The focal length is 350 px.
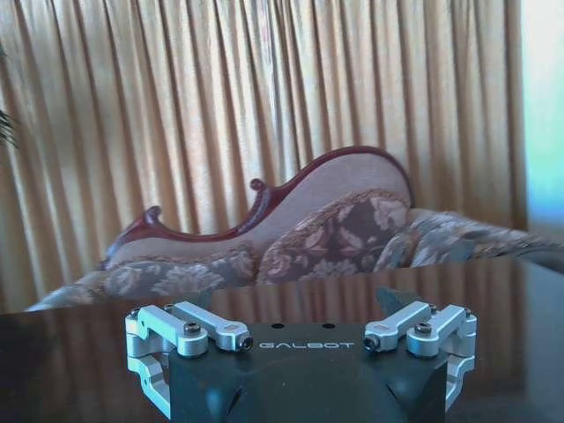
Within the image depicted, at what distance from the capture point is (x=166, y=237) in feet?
5.955

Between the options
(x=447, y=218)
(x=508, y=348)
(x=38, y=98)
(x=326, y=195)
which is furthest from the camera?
(x=38, y=98)

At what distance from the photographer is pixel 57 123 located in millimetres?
2252

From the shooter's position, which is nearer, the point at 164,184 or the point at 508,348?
the point at 508,348

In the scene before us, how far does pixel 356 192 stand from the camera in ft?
5.216

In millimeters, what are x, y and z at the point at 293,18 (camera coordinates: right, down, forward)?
(103, -1265, 2222)

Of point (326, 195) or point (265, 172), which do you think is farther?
point (265, 172)

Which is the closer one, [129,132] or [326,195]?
[326,195]

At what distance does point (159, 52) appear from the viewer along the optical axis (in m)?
2.209

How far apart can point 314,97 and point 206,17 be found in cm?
85.5

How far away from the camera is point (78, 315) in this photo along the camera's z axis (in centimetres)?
60.5

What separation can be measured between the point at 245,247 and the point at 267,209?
0.274m

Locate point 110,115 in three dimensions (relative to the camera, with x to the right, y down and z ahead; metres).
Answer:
(-1.105, -0.647, 2.261)

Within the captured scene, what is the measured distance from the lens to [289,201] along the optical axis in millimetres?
1799

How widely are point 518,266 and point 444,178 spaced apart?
195.5 centimetres

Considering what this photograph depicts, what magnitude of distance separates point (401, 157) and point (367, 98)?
0.459 metres

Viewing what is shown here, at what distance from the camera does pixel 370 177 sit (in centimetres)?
173.7

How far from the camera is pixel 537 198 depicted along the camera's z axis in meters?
1.897

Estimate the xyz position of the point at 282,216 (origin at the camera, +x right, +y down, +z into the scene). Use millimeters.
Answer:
(23, 13, 1785)

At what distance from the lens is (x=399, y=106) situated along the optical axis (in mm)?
2296

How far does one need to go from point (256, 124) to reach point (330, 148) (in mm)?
525

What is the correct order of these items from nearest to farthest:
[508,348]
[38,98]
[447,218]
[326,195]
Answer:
[508,348] < [447,218] < [326,195] < [38,98]

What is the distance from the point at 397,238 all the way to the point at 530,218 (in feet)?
3.783
